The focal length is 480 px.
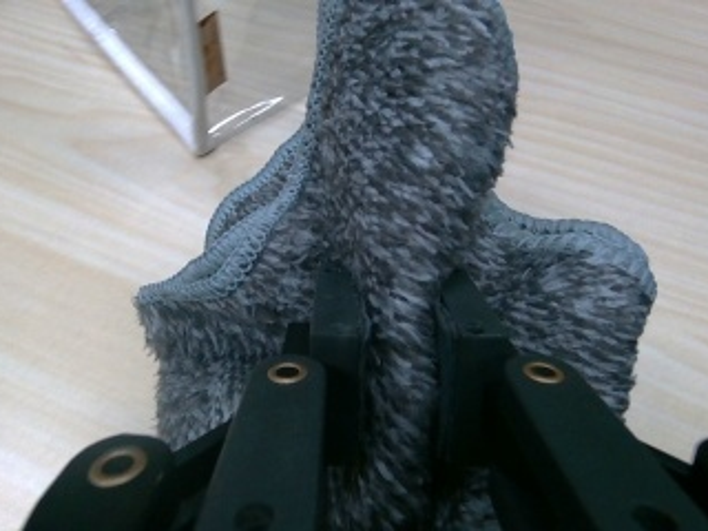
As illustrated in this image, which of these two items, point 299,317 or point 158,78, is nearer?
point 299,317

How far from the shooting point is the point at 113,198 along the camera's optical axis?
8.53 inches

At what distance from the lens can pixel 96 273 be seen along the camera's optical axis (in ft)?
0.655

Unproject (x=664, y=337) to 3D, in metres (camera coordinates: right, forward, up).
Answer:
(0.122, 0.190, -0.028)

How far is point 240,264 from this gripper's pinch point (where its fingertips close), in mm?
35

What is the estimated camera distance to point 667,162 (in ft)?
0.753

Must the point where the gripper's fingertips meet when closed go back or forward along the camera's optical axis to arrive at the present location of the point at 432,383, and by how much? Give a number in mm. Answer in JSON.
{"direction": "back", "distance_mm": 30}

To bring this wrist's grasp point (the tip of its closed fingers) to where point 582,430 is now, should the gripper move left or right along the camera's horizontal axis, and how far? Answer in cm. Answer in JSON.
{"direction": "right", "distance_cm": 2.1}

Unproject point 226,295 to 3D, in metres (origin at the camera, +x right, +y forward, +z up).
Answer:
(-0.030, 0.113, -0.007)

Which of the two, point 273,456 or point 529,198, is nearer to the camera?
point 273,456

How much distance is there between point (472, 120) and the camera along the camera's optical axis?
83mm

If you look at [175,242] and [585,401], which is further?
[175,242]

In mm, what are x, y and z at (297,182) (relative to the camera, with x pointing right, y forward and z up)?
(-13, 112, 19)

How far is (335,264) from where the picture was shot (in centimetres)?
9.8

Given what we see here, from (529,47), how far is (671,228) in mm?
124

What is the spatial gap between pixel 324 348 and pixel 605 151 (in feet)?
0.695

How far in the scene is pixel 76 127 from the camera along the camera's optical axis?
23.6 centimetres

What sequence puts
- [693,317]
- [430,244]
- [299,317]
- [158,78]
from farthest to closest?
[158,78]
[693,317]
[299,317]
[430,244]

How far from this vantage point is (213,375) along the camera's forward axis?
0.115 metres

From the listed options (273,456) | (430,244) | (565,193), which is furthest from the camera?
(565,193)

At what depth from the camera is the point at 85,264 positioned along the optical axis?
201 millimetres

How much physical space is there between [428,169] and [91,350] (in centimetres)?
16.0

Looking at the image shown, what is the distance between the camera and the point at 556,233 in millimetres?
96

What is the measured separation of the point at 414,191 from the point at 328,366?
0.034 m

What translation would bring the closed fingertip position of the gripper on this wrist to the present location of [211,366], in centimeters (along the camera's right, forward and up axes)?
(-4.2, 0.4, -1.8)

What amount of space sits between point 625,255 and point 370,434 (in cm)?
5.7
